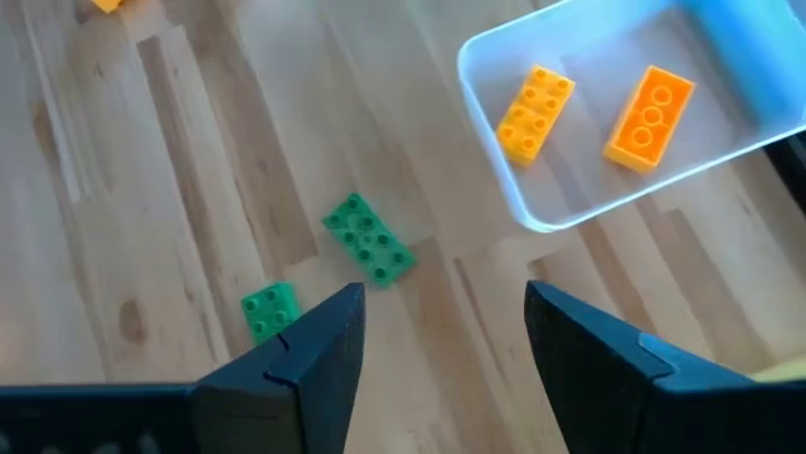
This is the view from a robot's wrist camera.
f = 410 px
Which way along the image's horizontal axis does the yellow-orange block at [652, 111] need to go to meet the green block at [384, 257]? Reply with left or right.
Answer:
Left.
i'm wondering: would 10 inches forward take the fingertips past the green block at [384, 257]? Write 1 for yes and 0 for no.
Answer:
1
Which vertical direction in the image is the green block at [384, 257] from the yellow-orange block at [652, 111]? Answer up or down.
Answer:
Down.
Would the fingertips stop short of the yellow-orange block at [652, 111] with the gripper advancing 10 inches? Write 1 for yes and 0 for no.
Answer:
0
